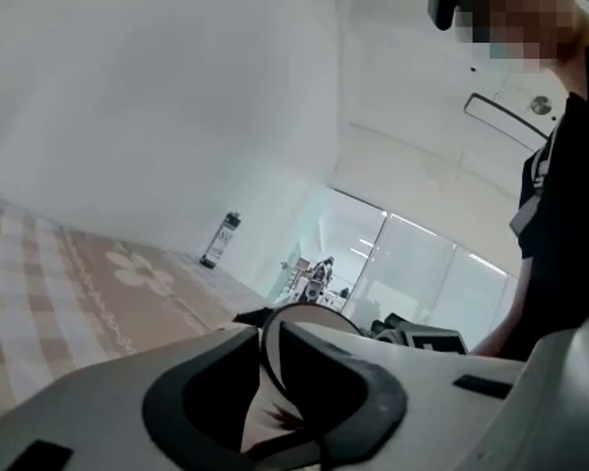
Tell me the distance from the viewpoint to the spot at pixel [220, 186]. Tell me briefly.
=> Looks like 2.5 feet.
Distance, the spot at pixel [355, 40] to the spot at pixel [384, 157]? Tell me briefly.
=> Roughly 5.3 feet in a straight line.
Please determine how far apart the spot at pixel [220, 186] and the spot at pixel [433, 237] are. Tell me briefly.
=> My estimate is 10.3 feet.
